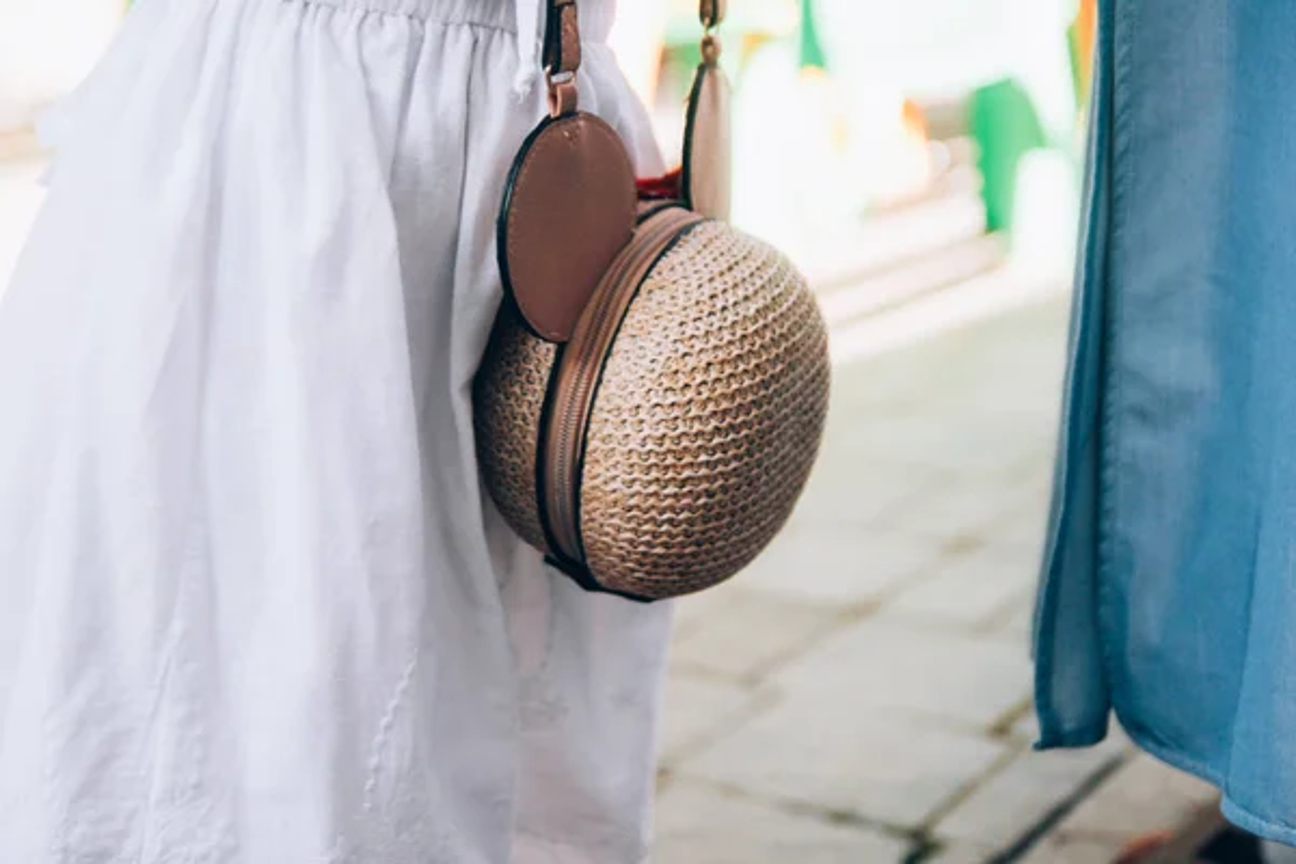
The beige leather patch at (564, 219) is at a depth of 100.9 cm.
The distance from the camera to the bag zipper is 100.8 cm.
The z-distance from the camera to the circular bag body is 99.6 cm.
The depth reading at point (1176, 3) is 108.7 cm.
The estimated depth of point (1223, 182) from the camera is 108.9 cm.
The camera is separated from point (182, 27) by 98.5 cm.
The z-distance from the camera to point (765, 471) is 103.2 cm.
